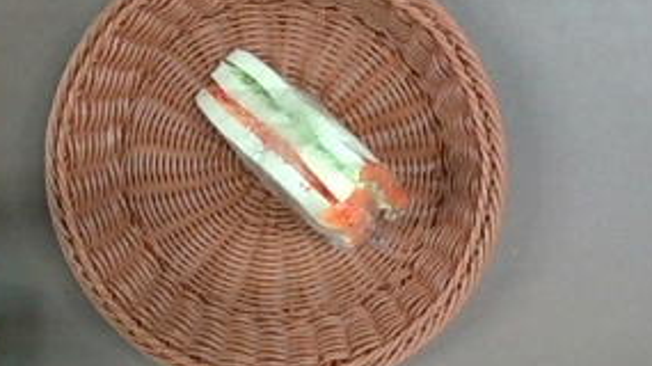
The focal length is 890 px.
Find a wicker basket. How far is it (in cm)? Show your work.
Pixel: (202, 268)
Opposite edges: (46, 165), (504, 165)
Apparent size = 504 - 46 = 458 px
Physical size: about 29.1 cm
Distance from the camera = focal length * physical size / apparent size = 890 * 29.1 / 458 = 56.5 cm
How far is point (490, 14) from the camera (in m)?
0.597
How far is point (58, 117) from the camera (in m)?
0.565
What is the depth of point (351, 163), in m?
0.493
